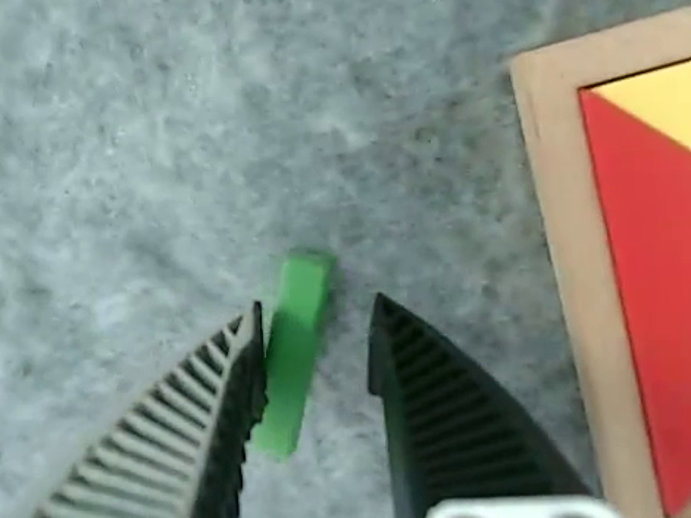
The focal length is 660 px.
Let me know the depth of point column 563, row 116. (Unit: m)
0.136 m.
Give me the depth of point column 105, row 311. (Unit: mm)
155 mm.
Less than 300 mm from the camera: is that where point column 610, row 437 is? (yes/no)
Yes.
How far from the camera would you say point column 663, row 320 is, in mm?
142 mm.
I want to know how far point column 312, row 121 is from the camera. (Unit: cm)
14.6 cm.
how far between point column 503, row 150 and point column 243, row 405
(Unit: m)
0.079 m.
